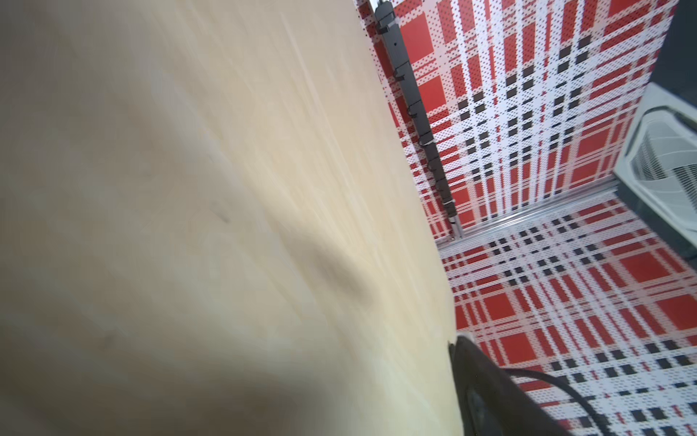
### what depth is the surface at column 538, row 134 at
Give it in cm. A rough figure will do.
64 cm.

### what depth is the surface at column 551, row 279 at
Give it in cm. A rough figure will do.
74 cm.

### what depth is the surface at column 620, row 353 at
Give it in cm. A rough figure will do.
60 cm.

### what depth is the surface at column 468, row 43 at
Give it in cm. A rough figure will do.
47 cm.

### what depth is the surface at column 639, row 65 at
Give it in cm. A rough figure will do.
53 cm.

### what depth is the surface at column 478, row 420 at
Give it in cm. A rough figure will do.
8 cm.

